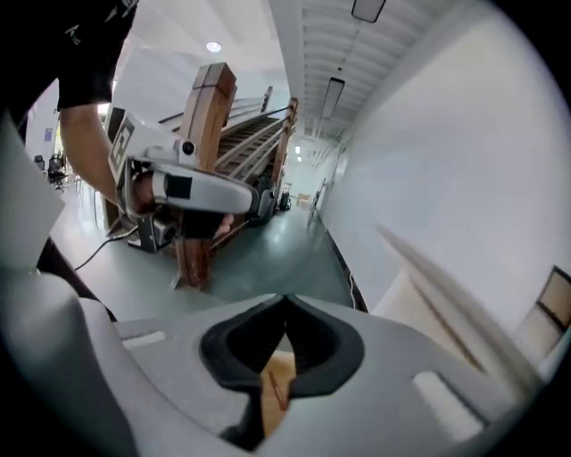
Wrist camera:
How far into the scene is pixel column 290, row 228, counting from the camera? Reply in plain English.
Roughly 251 cm from the viewpoint.
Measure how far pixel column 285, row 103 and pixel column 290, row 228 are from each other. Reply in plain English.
Close to 513 cm.
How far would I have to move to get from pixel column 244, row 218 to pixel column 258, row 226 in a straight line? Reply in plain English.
About 35 cm.
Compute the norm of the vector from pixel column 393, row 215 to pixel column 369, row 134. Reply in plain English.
roughly 158 cm
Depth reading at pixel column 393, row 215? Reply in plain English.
It's roughly 92 cm from the lens.
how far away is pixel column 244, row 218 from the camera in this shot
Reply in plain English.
Close to 184 cm.
